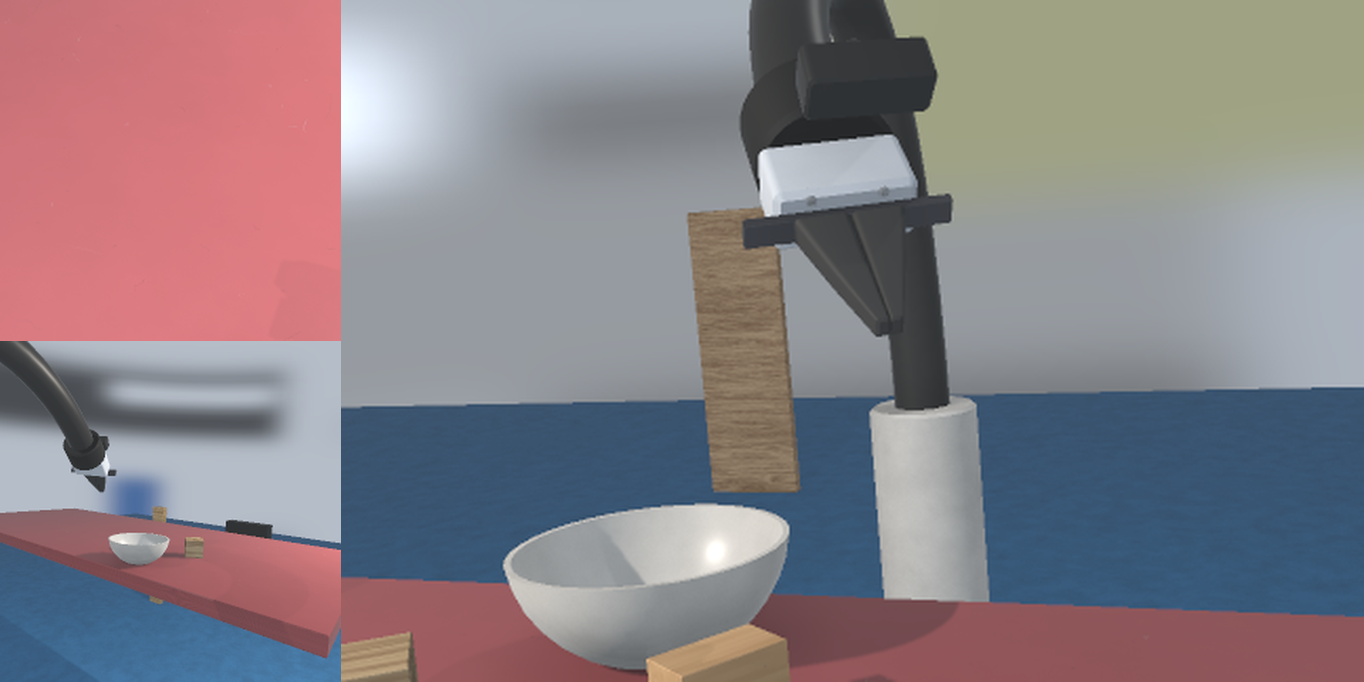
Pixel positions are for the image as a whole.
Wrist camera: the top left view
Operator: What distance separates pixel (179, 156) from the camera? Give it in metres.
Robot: 0.342m
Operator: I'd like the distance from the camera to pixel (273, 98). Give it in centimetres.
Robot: 39.7cm
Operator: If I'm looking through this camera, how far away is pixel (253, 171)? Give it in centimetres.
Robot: 34.2cm
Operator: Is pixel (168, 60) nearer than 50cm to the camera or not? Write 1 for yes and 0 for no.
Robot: 1
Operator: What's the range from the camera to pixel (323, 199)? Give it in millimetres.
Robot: 334mm
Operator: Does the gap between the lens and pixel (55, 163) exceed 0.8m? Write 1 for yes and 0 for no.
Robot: 0
